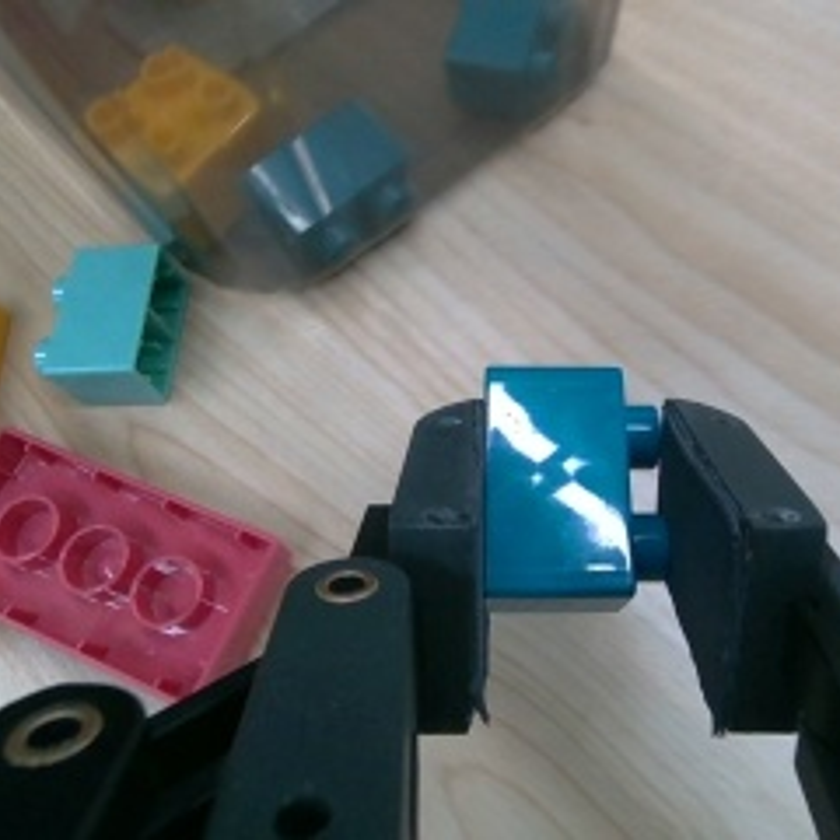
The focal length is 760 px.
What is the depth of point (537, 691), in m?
0.135
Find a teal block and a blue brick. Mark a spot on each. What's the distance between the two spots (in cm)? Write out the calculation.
Teal block: pixel (110, 351), depth ≈ 15.2 cm
Blue brick: pixel (330, 190), depth ≈ 15.1 cm
Difference across the image ≈ 5.5 cm
Depth difference = 15.2 - 15.1 = 0.1 cm
Distance = sqrt(difference across the image^2 + depth difference^2) = sqrt(5.5^2 + 0.1^2) = 5.5 cm
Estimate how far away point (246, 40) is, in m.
0.111
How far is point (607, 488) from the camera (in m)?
0.091
